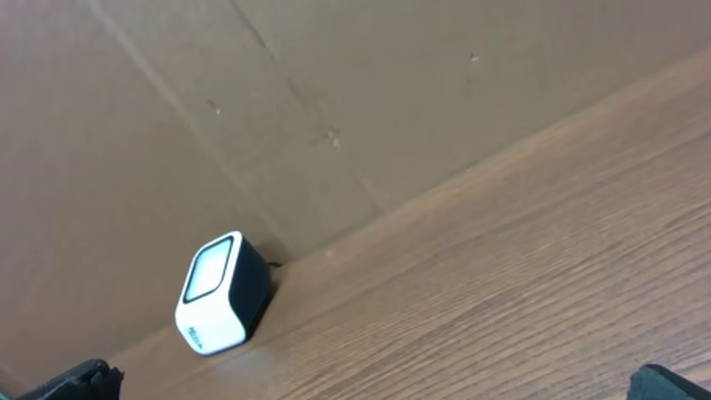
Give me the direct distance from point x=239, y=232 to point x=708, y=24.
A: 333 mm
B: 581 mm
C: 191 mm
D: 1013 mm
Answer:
B
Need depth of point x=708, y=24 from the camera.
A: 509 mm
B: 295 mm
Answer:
A
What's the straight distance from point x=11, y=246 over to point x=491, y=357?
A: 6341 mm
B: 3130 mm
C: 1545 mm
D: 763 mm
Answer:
D
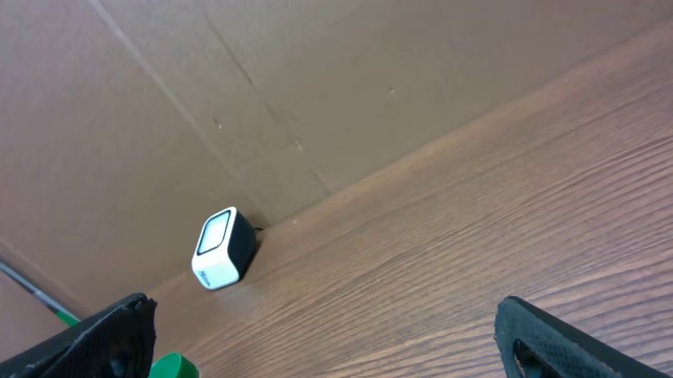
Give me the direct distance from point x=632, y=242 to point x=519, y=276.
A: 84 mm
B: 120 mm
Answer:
A
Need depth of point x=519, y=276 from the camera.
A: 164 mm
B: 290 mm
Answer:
B
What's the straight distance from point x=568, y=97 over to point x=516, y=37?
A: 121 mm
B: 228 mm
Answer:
A
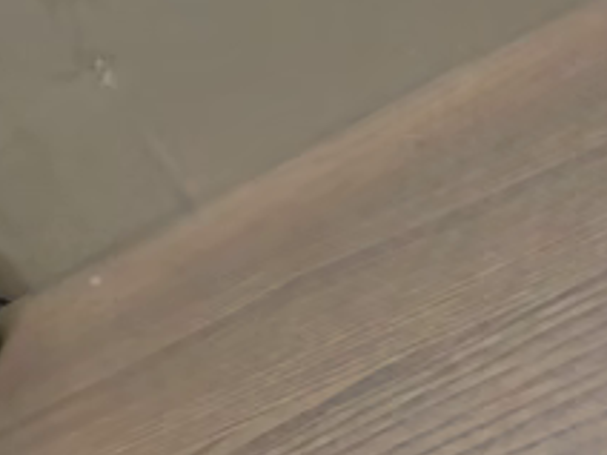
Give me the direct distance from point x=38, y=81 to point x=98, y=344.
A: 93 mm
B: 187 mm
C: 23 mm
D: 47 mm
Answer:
B
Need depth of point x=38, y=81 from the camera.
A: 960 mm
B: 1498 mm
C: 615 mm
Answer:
C
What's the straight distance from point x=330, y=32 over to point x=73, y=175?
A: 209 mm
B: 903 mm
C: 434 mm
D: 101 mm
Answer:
A
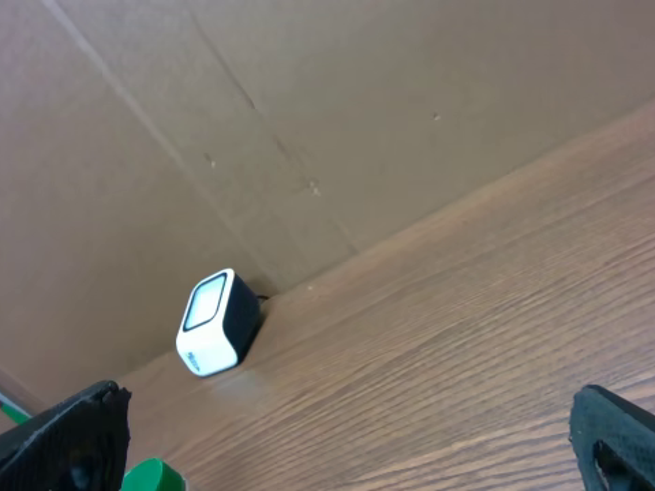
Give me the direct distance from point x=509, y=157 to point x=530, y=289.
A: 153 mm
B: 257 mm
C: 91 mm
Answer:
B
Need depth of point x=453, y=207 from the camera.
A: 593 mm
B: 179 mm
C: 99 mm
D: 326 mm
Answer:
A
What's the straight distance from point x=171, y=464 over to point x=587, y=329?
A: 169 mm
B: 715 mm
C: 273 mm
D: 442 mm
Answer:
D
